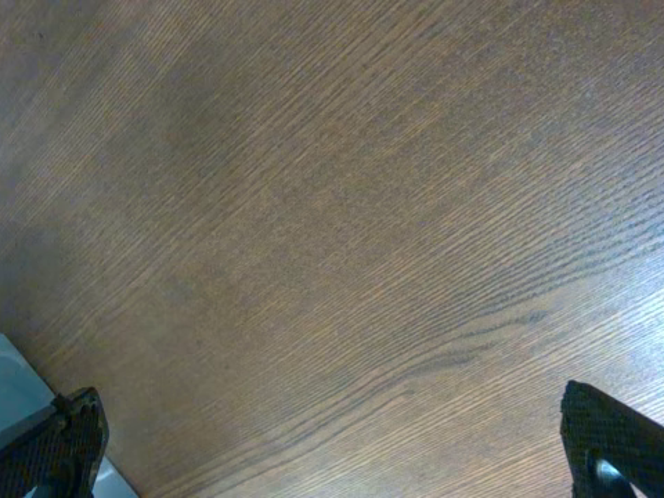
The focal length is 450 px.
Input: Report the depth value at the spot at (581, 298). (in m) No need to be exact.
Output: Measured from the camera, the spot at (581, 298) is 0.27 meters away.
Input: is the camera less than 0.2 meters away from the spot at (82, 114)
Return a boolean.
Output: false
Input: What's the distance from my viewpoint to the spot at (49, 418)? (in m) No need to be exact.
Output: The distance from the camera to the spot at (49, 418) is 0.08 meters.
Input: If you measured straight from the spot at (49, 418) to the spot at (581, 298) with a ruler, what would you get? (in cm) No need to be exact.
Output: The vector from the spot at (49, 418) to the spot at (581, 298) has a length of 27 centimeters.
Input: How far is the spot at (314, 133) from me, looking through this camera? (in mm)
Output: From where the picture was taken, the spot at (314, 133) is about 287 millimeters away.
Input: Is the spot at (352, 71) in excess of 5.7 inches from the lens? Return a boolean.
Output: true
